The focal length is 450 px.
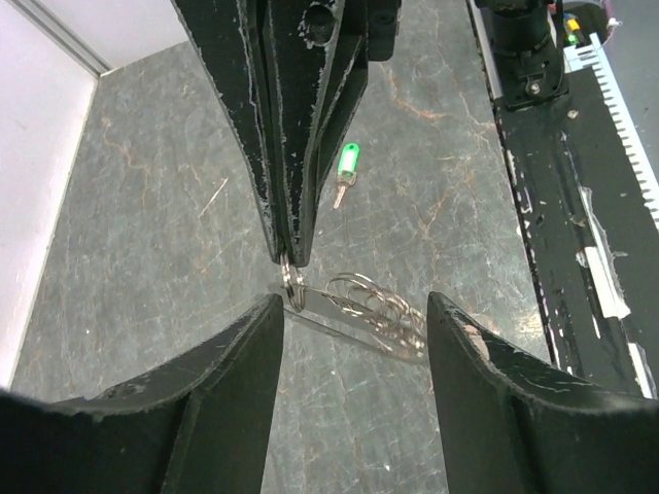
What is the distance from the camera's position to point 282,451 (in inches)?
17.80

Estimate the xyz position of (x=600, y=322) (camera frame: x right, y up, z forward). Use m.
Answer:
(0.243, -0.068, 0.380)

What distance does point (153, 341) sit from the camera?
1.893 ft

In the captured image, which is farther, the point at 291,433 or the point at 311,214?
the point at 291,433

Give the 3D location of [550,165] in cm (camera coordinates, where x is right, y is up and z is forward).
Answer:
(23.6, 8.7, 45.9)

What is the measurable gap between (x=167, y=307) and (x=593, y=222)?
1.671 ft

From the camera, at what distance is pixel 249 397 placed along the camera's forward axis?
10.2cm

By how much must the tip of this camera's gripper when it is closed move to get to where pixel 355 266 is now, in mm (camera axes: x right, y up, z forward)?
(22, -3, 356)

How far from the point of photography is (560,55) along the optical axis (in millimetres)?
493

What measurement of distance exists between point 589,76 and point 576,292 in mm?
256

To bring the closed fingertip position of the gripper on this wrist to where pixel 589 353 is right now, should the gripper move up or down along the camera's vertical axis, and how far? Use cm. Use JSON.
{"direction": "down", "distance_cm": 7.5}

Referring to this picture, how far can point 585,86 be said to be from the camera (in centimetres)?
47.7

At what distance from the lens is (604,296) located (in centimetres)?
38.7

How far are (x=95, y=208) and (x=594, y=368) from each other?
729 mm

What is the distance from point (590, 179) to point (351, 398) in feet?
1.08

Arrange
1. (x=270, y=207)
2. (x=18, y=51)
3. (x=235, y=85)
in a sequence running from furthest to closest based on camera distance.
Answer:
1. (x=18, y=51)
2. (x=270, y=207)
3. (x=235, y=85)

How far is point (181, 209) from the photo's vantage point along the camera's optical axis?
65.7 cm

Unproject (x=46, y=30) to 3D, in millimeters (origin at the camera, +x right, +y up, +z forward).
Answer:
(-519, 399, 850)

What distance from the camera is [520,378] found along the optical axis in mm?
80

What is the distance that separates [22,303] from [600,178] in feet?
2.65

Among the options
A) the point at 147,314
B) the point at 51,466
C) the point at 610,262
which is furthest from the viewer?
the point at 147,314

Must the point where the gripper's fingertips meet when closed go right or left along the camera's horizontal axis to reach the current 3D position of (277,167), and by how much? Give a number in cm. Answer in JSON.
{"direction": "left", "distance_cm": 2.3}

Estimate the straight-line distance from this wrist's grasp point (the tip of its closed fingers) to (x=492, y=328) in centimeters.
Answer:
31.2

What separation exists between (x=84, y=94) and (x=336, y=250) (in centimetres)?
68.5

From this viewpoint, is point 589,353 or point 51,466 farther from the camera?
point 589,353

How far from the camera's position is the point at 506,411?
2.61 inches

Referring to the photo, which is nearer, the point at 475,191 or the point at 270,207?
the point at 270,207
